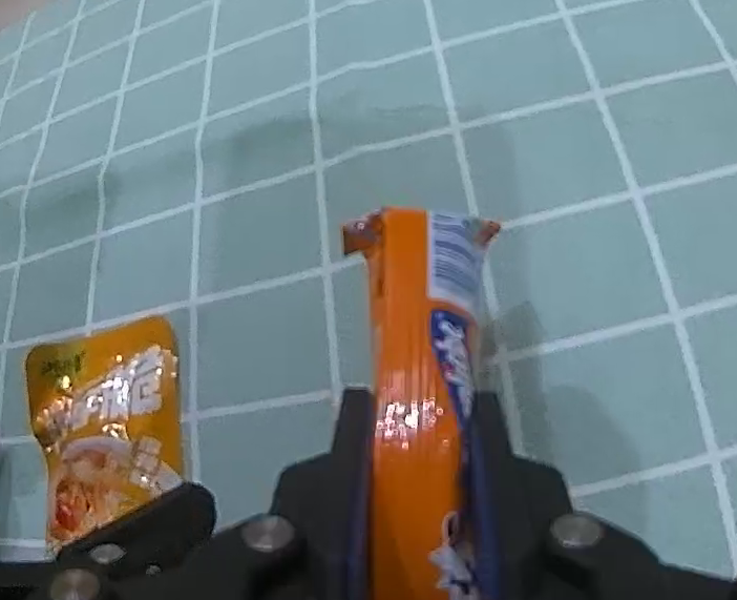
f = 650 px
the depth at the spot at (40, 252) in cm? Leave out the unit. 24.4
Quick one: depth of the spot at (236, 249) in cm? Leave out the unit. 21.1
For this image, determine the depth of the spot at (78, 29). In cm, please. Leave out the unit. 29.6
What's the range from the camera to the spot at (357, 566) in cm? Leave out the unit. 7.8
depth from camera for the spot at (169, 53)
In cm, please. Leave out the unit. 26.4
